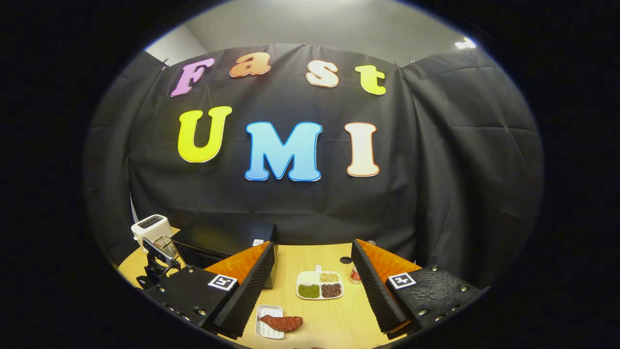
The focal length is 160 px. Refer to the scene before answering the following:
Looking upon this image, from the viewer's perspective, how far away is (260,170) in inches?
25.67

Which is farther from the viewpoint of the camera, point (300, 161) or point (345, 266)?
point (300, 161)

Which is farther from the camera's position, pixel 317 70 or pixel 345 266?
pixel 317 70

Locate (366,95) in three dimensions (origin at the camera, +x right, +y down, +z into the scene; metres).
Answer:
(0.305, -0.518, 0.705)

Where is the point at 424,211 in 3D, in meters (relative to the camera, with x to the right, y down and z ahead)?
(0.619, 0.208, 0.669)

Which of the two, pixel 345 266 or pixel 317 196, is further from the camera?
pixel 317 196

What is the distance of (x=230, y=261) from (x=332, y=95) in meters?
0.809

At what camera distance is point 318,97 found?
662 millimetres

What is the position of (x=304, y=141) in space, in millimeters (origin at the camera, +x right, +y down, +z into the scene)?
(-29, -184, 666)

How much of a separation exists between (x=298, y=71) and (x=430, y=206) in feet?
3.493

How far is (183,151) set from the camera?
575mm

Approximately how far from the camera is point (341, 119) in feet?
2.260

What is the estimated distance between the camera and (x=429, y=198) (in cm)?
64.6

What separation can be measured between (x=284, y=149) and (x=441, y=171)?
80.5 centimetres

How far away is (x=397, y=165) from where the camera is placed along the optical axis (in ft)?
2.435

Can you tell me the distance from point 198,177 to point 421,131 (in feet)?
4.030

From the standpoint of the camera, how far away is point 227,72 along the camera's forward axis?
0.560 metres

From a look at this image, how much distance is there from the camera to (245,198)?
25.65 inches

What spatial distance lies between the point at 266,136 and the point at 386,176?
62.2 centimetres

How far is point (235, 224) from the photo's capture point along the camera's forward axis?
485 millimetres

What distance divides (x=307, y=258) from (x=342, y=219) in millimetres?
263
